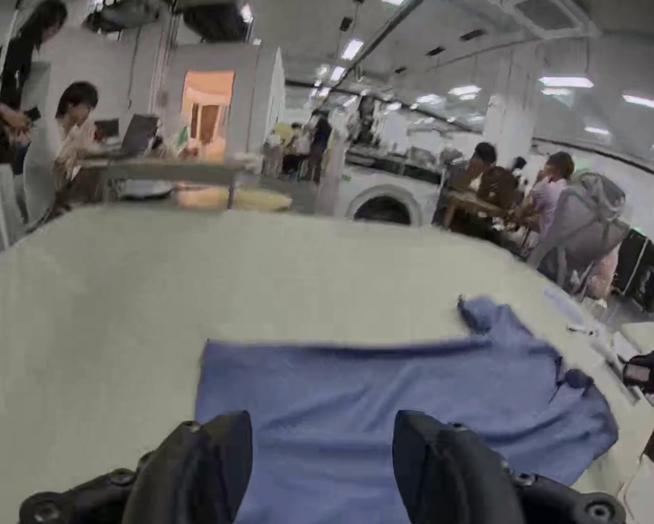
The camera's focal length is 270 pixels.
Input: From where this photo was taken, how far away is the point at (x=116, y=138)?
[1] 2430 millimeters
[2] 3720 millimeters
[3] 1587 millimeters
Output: [2] 3720 millimeters
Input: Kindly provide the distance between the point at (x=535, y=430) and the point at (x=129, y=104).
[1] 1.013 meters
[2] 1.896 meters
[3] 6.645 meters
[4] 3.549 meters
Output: [3] 6.645 meters
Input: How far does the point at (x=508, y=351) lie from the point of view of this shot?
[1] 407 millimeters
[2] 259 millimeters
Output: [1] 407 millimeters
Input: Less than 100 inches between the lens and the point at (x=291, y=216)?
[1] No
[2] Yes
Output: [2] Yes
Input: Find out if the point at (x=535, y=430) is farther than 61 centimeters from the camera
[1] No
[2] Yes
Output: [1] No
